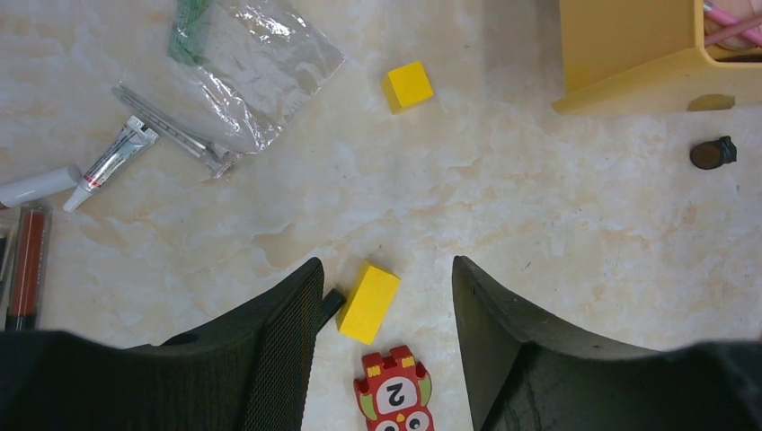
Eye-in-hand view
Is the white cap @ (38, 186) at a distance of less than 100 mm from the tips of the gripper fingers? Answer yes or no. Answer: no
